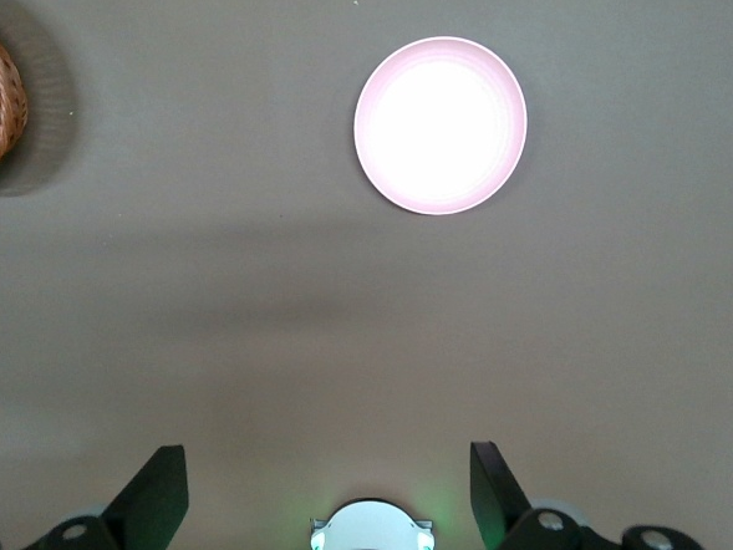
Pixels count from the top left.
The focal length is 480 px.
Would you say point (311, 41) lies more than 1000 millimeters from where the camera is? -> nope
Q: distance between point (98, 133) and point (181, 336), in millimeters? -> 283 millimeters
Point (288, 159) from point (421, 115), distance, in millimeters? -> 170 millimeters
